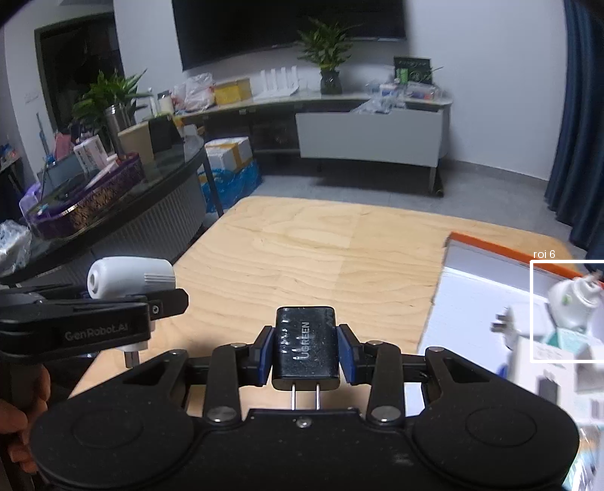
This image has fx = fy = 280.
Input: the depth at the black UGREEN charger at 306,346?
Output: 12.3 centimetres
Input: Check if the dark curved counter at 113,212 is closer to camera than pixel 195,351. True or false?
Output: False
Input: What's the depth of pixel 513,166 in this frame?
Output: 123.9 centimetres
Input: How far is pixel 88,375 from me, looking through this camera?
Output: 23.4 centimetres
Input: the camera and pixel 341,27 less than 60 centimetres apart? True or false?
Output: False
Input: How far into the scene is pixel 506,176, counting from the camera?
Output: 128.9 centimetres
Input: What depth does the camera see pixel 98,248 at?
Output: 46.3 centimetres
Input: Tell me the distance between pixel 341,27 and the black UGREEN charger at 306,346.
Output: 157.2 centimetres
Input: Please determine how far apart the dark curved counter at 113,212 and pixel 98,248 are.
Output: 9.8 centimetres
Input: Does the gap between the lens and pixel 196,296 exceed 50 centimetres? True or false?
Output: False
